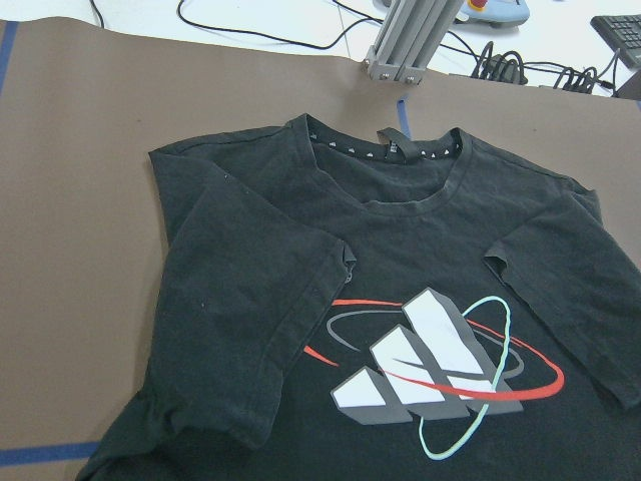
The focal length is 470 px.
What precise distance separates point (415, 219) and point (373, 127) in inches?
4.76

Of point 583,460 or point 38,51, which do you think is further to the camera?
point 38,51

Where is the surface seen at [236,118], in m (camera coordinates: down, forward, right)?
(-0.125, 0.469, -0.085)

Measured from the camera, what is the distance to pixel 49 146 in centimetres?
39.9

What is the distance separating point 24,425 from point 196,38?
1.790 ft

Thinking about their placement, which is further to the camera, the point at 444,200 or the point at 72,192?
the point at 444,200

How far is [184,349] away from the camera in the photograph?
338 mm

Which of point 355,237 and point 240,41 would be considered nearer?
point 355,237

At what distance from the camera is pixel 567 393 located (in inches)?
16.08

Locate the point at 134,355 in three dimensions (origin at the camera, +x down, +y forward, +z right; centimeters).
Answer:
(8.1, 33.9, -13.5)

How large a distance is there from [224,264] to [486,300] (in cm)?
24.3

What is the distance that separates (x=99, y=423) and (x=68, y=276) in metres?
0.11

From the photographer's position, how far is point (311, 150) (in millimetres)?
461

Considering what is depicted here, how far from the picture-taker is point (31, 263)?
34.9 cm

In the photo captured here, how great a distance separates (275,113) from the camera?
485 millimetres

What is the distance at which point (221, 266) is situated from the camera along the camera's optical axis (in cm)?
38.5

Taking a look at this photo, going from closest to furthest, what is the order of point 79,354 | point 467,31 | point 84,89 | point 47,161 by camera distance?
point 79,354
point 47,161
point 84,89
point 467,31

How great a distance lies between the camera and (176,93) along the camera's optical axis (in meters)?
0.46

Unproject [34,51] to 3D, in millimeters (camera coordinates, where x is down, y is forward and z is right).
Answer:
(-182, 440, -272)

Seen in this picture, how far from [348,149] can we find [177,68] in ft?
0.64

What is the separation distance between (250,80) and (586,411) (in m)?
0.45

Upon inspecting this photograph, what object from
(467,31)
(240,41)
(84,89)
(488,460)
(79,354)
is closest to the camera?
(79,354)

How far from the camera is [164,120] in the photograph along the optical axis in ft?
1.46
